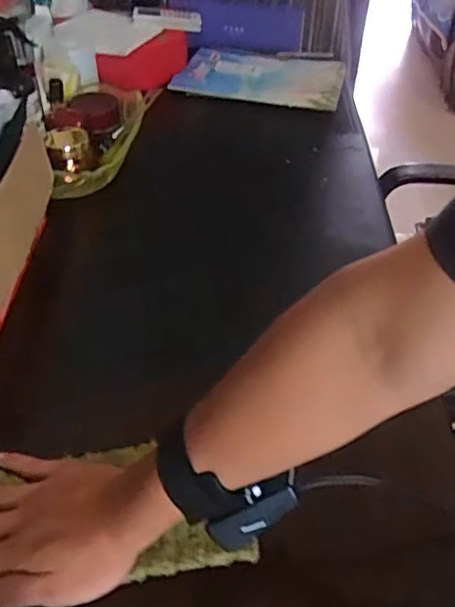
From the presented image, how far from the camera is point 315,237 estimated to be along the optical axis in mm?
857

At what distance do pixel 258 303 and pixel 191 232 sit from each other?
5.66 inches

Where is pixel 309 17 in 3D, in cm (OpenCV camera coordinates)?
(16.8, -58.8, 113.8)

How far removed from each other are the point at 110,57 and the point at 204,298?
42.3 centimetres

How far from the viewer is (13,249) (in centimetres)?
67.9

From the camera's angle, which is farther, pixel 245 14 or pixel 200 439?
pixel 245 14

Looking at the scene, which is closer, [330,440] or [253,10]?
[330,440]

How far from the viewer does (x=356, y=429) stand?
0.340m

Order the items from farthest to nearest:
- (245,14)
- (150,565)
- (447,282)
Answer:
(245,14) > (150,565) > (447,282)

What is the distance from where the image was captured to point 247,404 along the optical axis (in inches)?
13.57

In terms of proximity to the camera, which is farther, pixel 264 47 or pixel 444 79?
pixel 444 79

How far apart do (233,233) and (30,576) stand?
0.534 meters

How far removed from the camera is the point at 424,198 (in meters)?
1.168

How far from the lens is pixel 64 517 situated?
433 millimetres

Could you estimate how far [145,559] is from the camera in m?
0.437

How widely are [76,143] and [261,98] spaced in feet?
1.307

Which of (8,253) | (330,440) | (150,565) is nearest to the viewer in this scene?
(330,440)

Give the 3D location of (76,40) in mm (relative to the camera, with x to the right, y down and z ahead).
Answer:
(-228, -398, 864)

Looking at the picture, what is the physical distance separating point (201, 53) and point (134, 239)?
1.525 feet

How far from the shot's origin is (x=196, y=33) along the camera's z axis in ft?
3.418

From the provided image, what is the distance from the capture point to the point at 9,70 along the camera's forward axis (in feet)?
2.376

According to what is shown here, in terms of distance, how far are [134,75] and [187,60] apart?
126 millimetres

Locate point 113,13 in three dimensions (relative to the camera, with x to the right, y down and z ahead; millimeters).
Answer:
(-210, -532, 1037)
